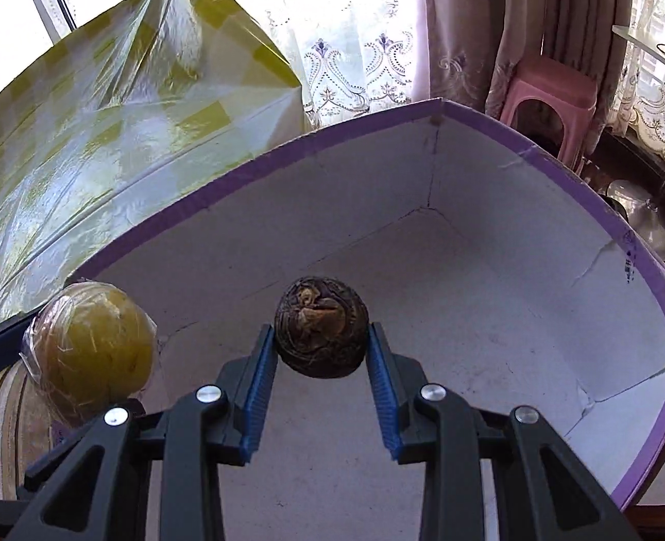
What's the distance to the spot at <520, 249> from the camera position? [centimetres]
20.8 centimetres
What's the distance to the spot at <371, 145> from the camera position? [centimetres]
20.7 centimetres
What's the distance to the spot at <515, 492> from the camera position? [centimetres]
4.9 centimetres
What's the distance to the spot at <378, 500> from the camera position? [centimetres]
16.8 centimetres
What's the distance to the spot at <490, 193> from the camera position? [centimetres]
21.0 centimetres
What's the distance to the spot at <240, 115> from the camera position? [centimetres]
22.5 centimetres
